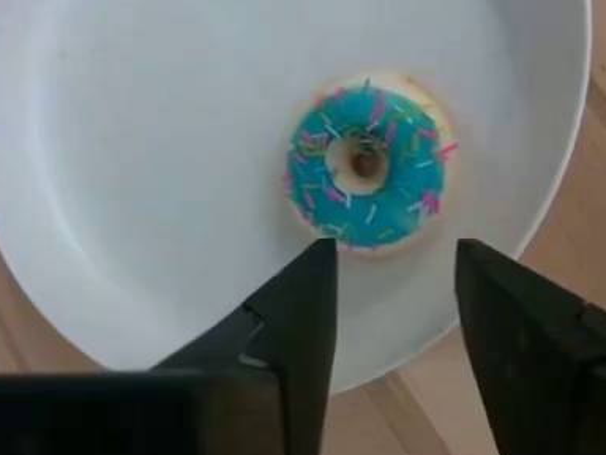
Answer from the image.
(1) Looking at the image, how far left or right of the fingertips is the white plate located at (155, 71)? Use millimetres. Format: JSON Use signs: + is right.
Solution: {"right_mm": -80}
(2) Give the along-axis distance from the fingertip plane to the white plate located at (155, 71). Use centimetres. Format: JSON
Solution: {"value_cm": 8.3}
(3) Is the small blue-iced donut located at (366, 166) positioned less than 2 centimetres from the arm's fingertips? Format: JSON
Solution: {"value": false}
